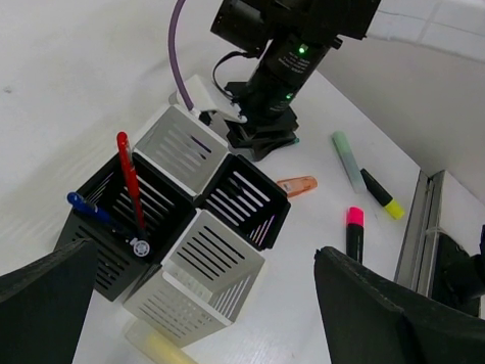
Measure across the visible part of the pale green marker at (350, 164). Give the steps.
Actual size ≈ 11.6 cm
Opposite edges: (336, 132), (363, 193)
Size in pixels = √((363 - 336)² + (193 - 132)²) = 67 px
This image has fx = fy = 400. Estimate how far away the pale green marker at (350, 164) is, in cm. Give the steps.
Depth = focal length × actual size / size in pixels = 400 × 11.6 / 67 = 69.3 cm
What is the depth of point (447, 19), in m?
0.355
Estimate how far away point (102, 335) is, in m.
0.373
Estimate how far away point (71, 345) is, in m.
0.128
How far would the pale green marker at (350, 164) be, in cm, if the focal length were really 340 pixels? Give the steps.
Depth = focal length × actual size / size in pixels = 340 × 11.6 / 67 = 58.9 cm
